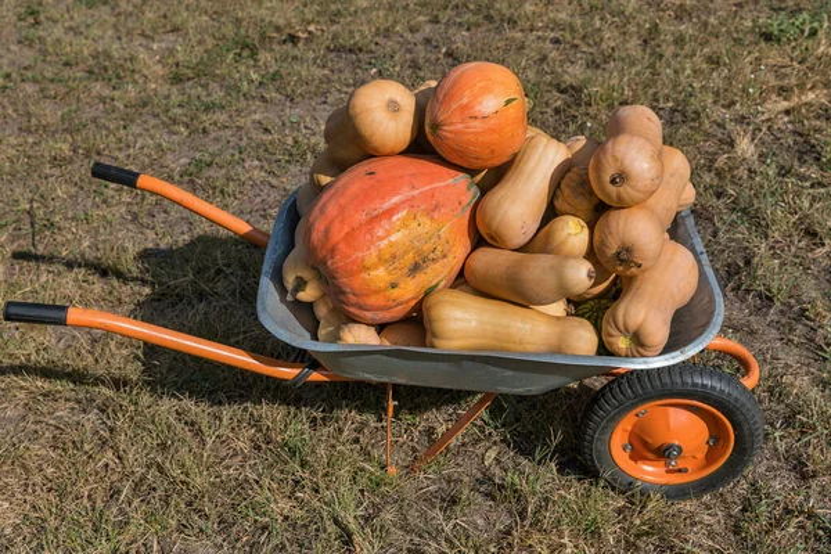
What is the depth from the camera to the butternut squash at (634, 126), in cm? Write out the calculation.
Edges: (607, 122), (662, 132)
Real span parallel to the image plane: about 19.2 cm
Apparent span = sqrt((662 - 607)^2 + (132 - 122)^2) = 56 px
Focal length: about 720 px
Distance from the camera = focal length * real span / apparent span = 720 * 19.2 / 56 = 246.9 cm
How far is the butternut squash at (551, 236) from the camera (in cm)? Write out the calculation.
Edges: (522, 247), (587, 253)
Real span parallel to the image plane: about 20.9 cm
Apparent span = sqrt((587 - 522)^2 + (253 - 247)^2) = 65 px
Distance from the camera = focal length * real span / apparent span = 720 * 20.9 / 65 = 231.5 cm
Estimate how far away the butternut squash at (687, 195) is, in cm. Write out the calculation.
Edges: (691, 182), (677, 212)
Real span parallel to the image plane: about 12.2 cm
Apparent span = sqrt((691 - 677)^2 + (212 - 182)^2) = 33 px
Distance from the camera = focal length * real span / apparent span = 720 * 12.2 / 33 = 266.2 cm
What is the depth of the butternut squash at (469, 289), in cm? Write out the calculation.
Edges: (451, 285), (490, 297)
Real span parallel to the image plane: about 14.0 cm
Apparent span = sqrt((490 - 451)^2 + (297 - 285)^2) = 41 px
Distance from the camera = focal length * real span / apparent span = 720 * 14.0 / 41 = 245.9 cm
